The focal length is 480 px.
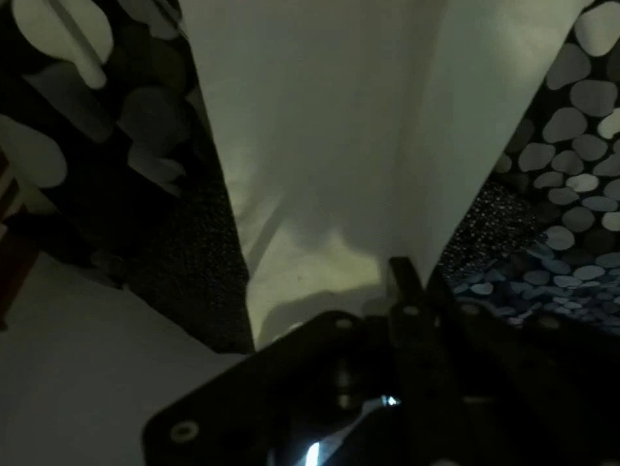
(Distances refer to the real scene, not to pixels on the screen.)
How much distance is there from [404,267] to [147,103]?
19.62 inches

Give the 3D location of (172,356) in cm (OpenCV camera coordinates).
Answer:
(-30.9, 27.8, 108.0)

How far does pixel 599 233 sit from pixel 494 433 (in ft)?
2.406

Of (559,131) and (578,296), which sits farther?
(578,296)

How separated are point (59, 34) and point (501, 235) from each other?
1.886ft

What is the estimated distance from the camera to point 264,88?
16.5cm

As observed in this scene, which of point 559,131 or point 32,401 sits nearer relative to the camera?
point 559,131

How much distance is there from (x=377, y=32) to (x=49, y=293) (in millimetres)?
1167

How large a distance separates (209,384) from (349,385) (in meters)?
0.041

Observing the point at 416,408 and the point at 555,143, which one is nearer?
the point at 416,408

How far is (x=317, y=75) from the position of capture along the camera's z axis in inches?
6.33

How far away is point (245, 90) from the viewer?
0.166 metres

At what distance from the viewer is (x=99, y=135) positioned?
61.6cm

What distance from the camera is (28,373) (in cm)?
101.9

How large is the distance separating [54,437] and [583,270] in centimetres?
104.0

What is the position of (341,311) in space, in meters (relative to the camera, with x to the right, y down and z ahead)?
(0.008, 0.020, 0.121)

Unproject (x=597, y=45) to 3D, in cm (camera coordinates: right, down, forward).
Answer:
(28.9, -18.8, 47.3)

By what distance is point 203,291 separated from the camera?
2.515ft

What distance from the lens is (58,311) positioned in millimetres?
1100

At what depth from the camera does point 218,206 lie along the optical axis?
24.18 inches

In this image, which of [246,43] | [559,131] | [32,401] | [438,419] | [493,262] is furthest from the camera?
[32,401]

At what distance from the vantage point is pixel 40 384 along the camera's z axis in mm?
1012

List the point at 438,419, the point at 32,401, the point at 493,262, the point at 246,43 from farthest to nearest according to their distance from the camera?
the point at 32,401 → the point at 493,262 → the point at 246,43 → the point at 438,419
